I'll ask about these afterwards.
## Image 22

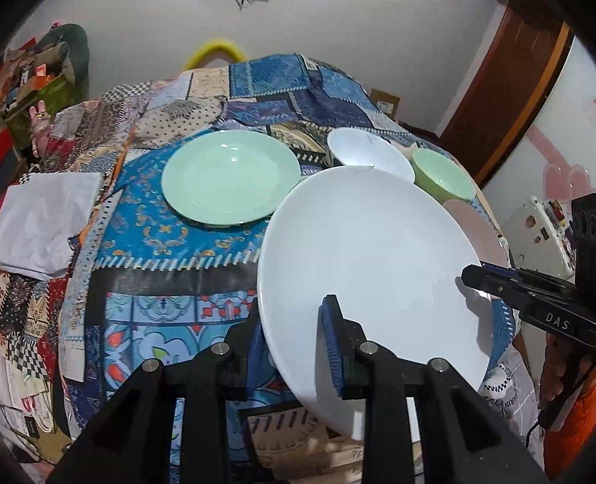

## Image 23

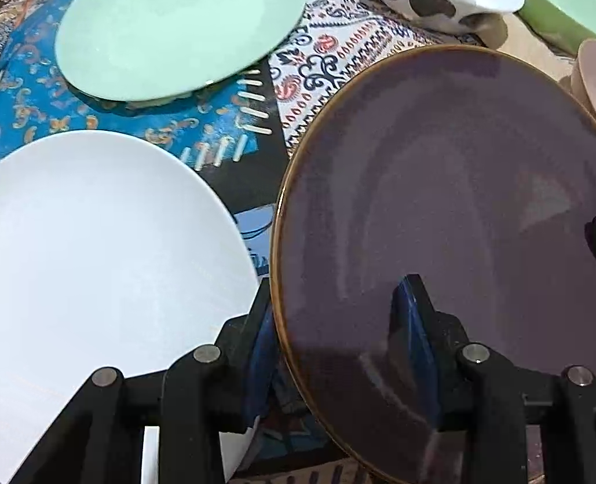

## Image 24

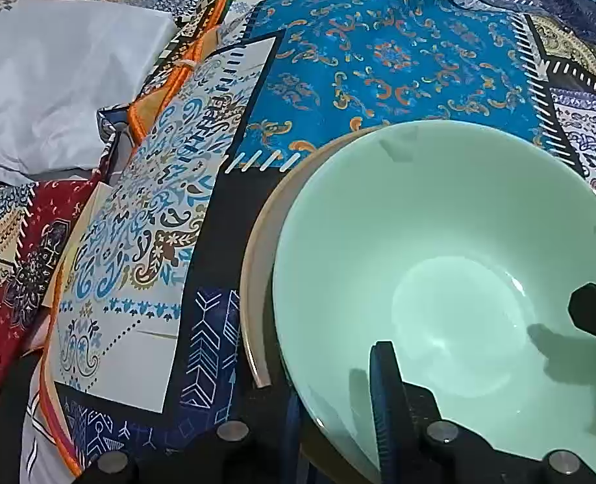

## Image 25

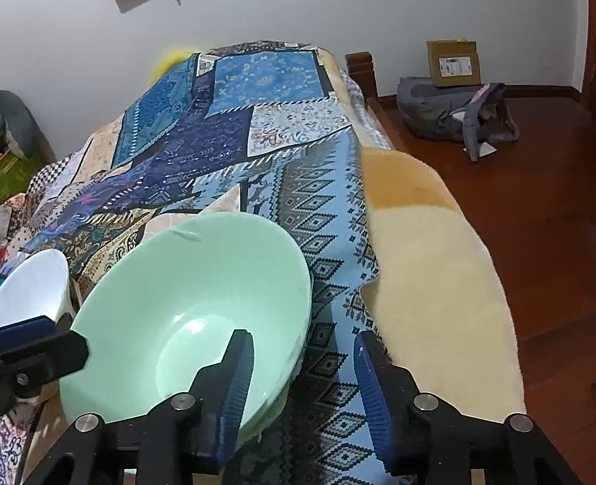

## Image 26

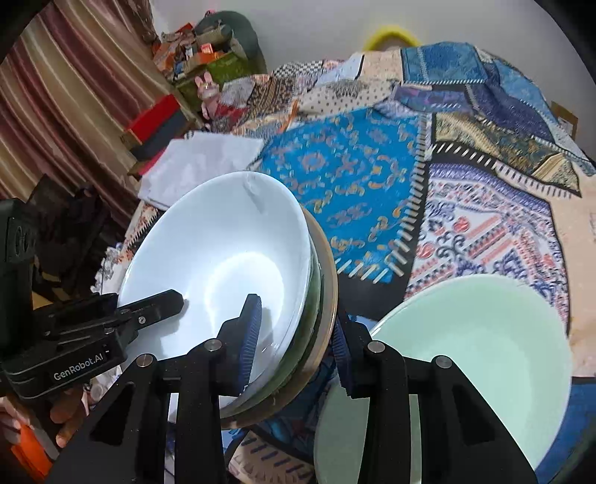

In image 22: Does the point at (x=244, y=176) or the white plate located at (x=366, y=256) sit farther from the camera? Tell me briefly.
The point at (x=244, y=176) is deeper.
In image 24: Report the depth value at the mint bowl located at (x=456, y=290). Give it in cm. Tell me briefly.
The mint bowl located at (x=456, y=290) sits about 15.5 centimeters away.
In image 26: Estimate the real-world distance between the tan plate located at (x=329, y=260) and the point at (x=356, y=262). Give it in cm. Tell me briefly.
approx 7.0 centimeters
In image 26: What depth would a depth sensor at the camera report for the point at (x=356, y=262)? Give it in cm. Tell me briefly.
The point at (x=356, y=262) sits about 17.3 centimeters away.
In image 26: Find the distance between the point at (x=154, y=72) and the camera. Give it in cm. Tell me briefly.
It's about 98.5 centimeters away.
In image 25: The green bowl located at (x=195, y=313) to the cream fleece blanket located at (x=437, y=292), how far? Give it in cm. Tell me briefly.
Somewhere around 13.8 centimeters.
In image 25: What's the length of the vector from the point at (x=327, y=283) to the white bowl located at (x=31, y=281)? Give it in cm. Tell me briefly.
That's roughly 27.2 centimeters.
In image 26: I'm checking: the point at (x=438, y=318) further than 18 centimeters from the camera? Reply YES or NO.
NO
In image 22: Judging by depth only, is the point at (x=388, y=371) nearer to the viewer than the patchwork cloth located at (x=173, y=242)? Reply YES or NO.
YES
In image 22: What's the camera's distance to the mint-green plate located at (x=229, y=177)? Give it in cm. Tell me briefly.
The depth is 28.7 centimeters.
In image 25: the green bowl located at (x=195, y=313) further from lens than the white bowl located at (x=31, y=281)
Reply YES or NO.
NO
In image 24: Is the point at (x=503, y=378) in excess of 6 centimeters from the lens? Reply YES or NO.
YES
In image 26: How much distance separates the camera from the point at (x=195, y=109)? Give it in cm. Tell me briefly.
I'd estimate 127.4 centimeters.
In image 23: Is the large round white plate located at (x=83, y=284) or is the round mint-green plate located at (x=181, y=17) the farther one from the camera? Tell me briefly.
Farther: the round mint-green plate
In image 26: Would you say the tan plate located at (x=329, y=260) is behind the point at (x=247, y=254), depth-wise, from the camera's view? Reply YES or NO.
NO
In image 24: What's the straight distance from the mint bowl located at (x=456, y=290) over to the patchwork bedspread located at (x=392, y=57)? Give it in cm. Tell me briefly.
approx 17.8 centimeters
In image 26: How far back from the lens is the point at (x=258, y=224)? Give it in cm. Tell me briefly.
Roughly 14.7 centimeters from the viewpoint.
